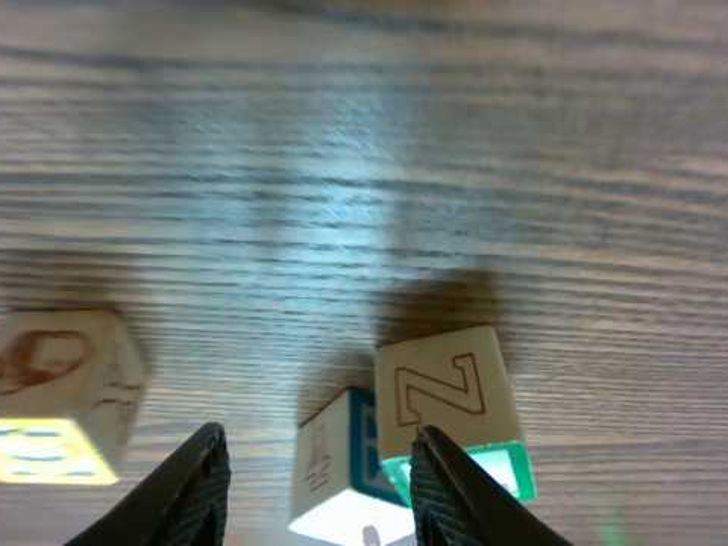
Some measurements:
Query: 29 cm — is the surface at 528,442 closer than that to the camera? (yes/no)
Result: yes
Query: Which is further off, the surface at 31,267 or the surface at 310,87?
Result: the surface at 31,267
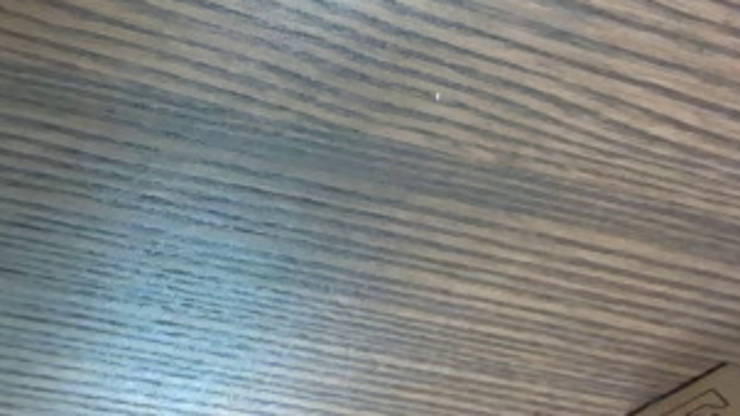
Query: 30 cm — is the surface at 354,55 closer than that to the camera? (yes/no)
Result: yes
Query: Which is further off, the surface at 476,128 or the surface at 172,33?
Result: the surface at 476,128
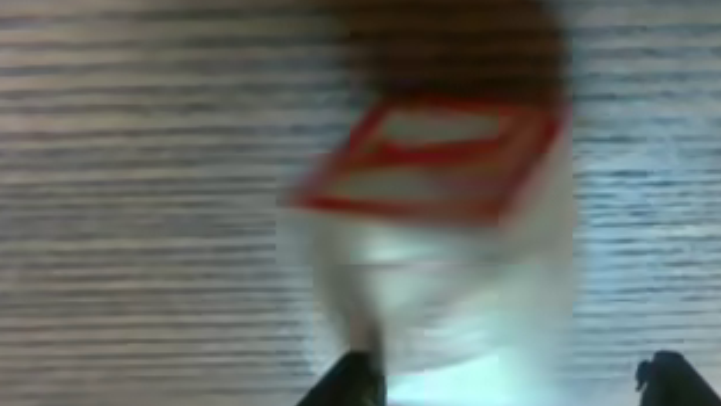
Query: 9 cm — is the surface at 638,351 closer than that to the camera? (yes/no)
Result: no
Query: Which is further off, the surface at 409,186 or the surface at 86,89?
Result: the surface at 86,89
